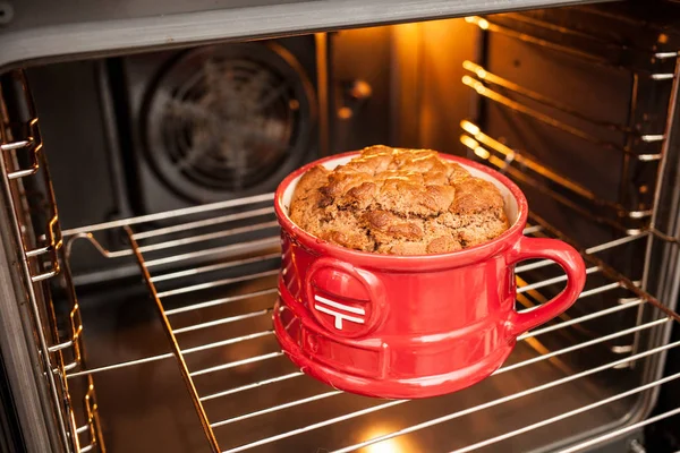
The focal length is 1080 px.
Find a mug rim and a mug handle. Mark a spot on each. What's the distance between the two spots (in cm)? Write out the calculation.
Mug rim: at (404, 259), depth ≈ 65.6 cm
Mug handle: at (562, 297), depth ≈ 70.6 cm
Gap in the image plane ≈ 11.0 cm
Depth gap = 70.6 − 65.6 = 5.0 cm
Straight-line distance = √(gap in the image plane² + depth gap²) = √(11.0² + 5.0²) = 12.1 cm
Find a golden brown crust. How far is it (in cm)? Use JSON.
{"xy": [399, 203], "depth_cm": 69.5}
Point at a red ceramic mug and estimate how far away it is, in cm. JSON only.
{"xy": [409, 302], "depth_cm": 67.0}
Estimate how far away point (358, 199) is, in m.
0.70
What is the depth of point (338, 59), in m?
1.00
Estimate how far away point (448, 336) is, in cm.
68.3
